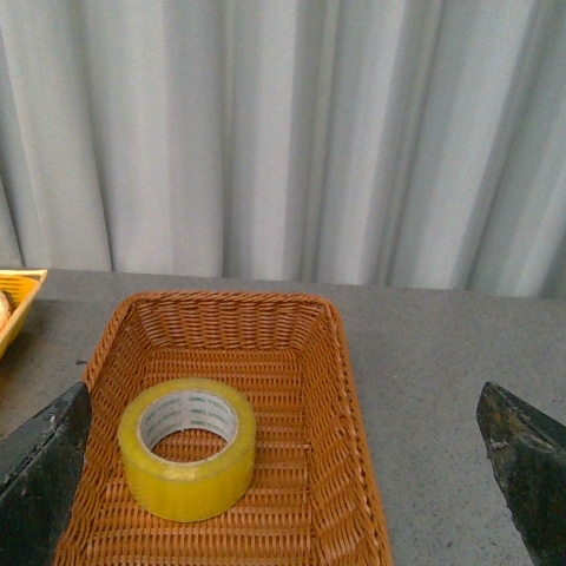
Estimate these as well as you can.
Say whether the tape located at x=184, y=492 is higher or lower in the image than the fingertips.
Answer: Lower
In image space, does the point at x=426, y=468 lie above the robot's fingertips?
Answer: No
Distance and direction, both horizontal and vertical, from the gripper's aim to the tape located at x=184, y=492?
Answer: 4.6 centimetres left, 22.7 centimetres down
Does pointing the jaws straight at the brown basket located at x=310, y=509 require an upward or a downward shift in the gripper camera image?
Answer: Down
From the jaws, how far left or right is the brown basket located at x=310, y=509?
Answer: 5.0 centimetres right
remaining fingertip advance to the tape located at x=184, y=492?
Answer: 14.3 centimetres
